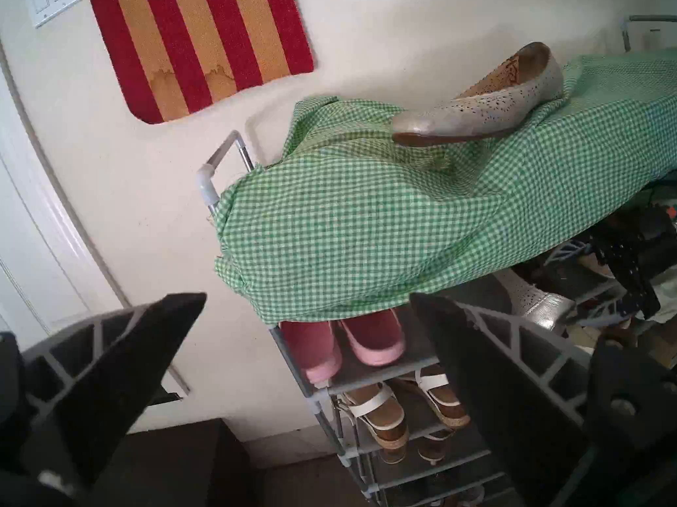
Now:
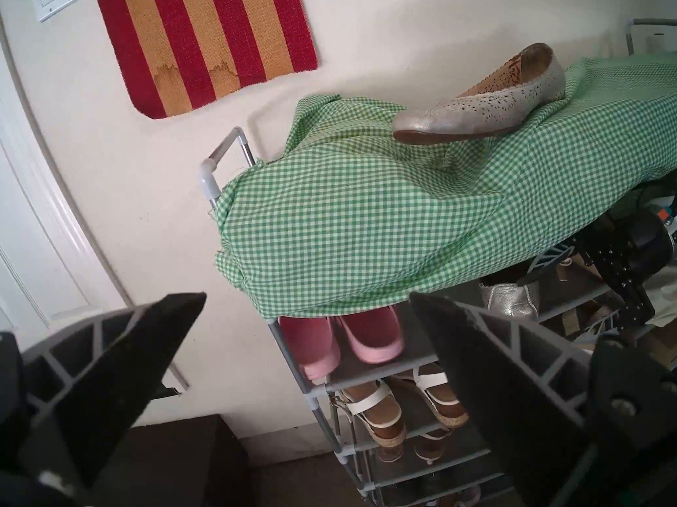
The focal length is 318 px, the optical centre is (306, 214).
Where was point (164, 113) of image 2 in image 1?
[160, 118]
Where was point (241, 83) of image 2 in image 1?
[237, 86]
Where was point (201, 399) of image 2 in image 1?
[203, 403]
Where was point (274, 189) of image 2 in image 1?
[273, 194]
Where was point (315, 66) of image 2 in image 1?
[311, 68]
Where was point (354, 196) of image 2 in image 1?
[353, 200]
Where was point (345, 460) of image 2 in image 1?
[348, 463]
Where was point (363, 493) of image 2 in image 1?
[367, 495]
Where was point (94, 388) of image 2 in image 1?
on the gripper
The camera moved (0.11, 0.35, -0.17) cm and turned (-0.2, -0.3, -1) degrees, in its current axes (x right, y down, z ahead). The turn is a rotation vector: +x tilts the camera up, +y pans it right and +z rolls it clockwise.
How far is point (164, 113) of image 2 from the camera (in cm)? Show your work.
In image 1: (160, 118)
Lens distortion: small
Without the rotation = (160, 118) rotated by (0.2, 0.3, 1) degrees = (164, 115)
Shift in y = 115 − 113 = 2 px, too small to triangulate
Depth ≈ 55.3 cm
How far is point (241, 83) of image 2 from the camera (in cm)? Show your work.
In image 1: (237, 86)
Lens distortion: small
Without the rotation = (237, 86) rotated by (0.2, 0.3, 1) degrees = (241, 84)
Shift in y = 84 − 83 = 1 px, too small to triangulate
Depth ≈ 56.0 cm
